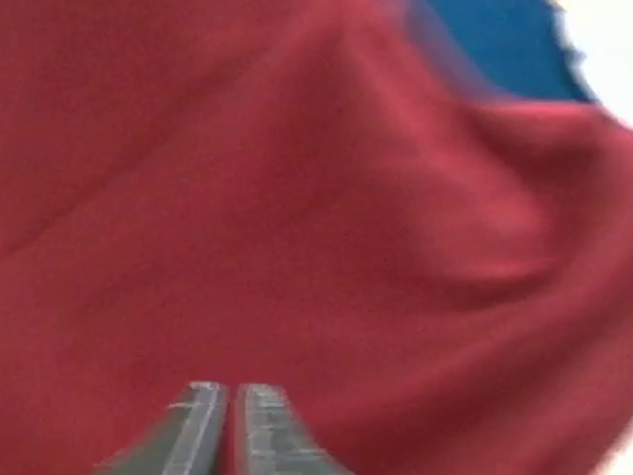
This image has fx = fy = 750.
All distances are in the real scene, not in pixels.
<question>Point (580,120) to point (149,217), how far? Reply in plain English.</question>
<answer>The distance separating point (580,120) and point (149,217) is roughly 12.0 centimeters.</answer>
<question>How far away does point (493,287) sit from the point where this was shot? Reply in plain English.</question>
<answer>From where the picture was taken, point (493,287) is about 20.0 centimeters away.</answer>
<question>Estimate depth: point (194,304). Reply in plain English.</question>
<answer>The camera sees point (194,304) at a depth of 19.7 centimeters.</answer>
